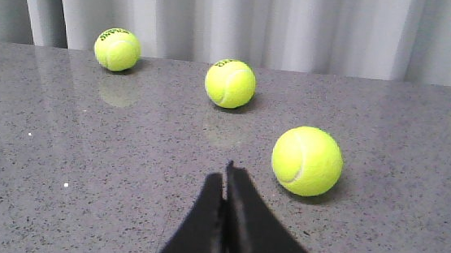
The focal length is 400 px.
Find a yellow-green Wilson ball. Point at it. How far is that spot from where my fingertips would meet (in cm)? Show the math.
Where the fingertips would meet: pixel (230, 200), depth: about 11.7 cm
Yellow-green Wilson ball: pixel (306, 156), depth: about 36.6 cm
Ahead = object depth - fingertip depth = 36.6 - 11.7 = 24.9 cm
Right of the fingertips: about 7.6 cm
Down from the fingertips: about 2.8 cm
Distance = sqrt(ahead^2 + right^2 + down^2) = sqrt(24.9^2 + 7.6^2 + 2.8^2) = 26.2 cm
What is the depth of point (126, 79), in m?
0.615
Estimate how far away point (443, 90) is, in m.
0.638
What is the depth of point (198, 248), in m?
0.075
